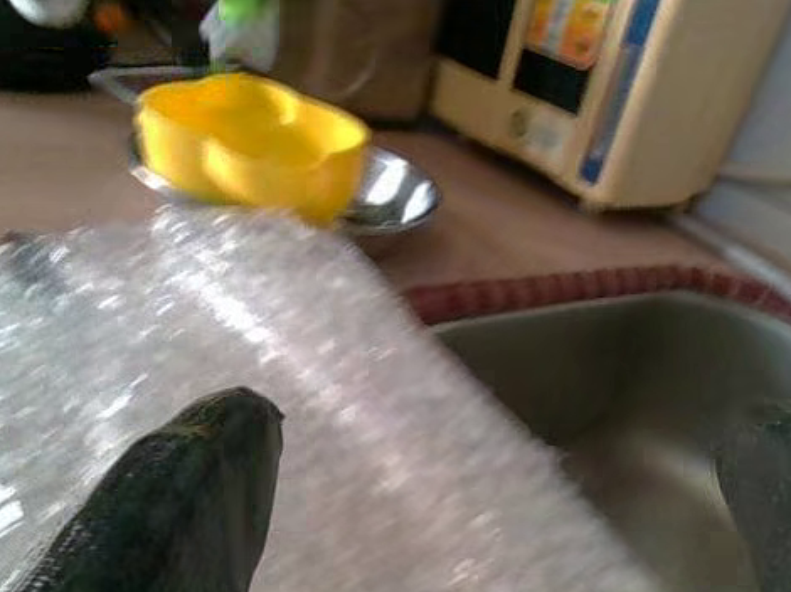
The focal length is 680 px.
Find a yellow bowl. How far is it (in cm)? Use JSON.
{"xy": [285, 143], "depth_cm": 37.0}
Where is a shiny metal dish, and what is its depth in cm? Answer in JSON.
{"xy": [398, 199], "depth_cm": 38.5}
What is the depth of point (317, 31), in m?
0.520
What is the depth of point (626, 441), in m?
0.514
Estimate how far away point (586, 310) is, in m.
0.424
